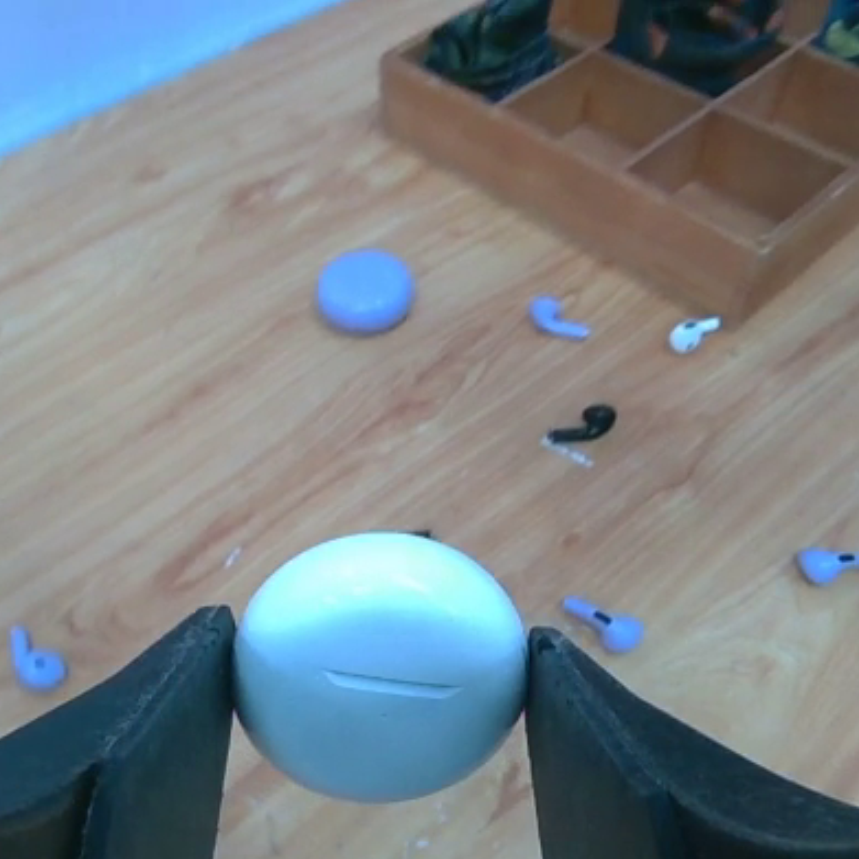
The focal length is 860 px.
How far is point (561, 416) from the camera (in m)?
0.40
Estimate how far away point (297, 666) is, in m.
0.13
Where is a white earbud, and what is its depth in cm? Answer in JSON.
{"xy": [686, 337], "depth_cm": 41.9}
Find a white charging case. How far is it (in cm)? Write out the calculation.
Location: (383, 644)
Endpoints: (233, 668), (526, 668)
Apparent span = 526 − 233 = 293 px
Actual span ≈ 4.6 cm
Depth = focal length × actual span / apparent span = 860 × 4.6 / 293 = 13.5 cm
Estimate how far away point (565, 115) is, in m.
0.51
